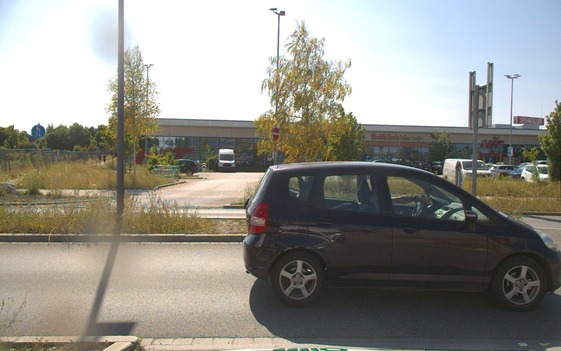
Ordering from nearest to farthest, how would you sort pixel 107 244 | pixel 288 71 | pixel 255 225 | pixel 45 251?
pixel 255 225
pixel 45 251
pixel 107 244
pixel 288 71

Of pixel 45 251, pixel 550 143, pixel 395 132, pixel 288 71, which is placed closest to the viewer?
pixel 45 251

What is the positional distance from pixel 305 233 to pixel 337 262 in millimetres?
454

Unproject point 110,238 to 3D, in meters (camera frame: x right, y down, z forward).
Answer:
(-3.12, 1.12, 8.44)

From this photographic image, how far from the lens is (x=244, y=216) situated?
5.09 meters

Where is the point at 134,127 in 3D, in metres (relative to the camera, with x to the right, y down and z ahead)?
(-7.61, -2.15, 23.86)

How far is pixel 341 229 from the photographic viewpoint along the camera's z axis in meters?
5.04

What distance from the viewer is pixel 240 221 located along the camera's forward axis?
5085mm

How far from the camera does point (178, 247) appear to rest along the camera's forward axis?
8.05m

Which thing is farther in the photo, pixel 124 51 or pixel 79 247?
pixel 124 51

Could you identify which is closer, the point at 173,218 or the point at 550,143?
the point at 173,218

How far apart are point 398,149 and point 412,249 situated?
63703 millimetres

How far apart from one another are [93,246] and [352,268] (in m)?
5.06

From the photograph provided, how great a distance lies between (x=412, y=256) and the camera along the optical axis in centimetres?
506

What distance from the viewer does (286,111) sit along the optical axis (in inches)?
918

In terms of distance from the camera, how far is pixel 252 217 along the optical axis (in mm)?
5033

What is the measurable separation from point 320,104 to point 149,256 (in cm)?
1657

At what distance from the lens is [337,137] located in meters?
24.0

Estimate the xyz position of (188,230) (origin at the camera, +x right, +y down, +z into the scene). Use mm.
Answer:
(-1853, 1061, 9018)

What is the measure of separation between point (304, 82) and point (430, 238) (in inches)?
727

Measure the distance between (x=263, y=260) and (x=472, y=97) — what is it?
14.9m

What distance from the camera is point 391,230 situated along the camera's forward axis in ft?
16.6

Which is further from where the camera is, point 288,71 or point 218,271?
point 288,71
